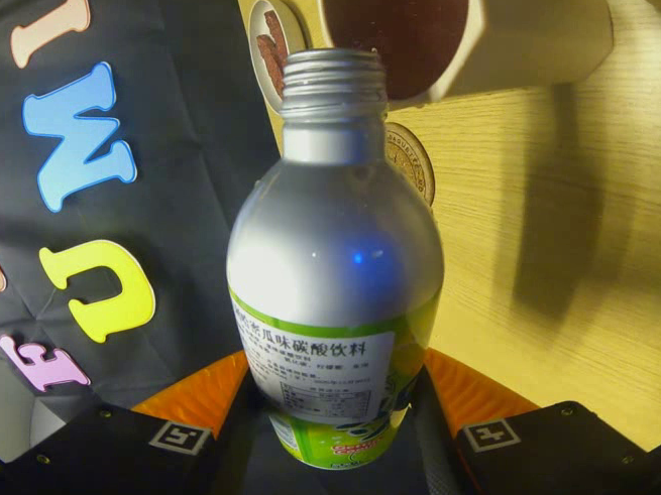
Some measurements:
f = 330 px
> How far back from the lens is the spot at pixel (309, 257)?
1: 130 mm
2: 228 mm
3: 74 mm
3
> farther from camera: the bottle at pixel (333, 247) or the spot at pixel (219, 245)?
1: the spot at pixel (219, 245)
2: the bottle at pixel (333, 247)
1
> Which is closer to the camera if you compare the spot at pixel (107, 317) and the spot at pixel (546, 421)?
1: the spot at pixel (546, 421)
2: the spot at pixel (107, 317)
1
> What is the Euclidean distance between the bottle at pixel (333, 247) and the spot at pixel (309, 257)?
6 mm
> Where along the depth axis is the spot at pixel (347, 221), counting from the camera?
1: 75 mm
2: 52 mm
1
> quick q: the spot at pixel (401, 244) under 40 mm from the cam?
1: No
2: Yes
1
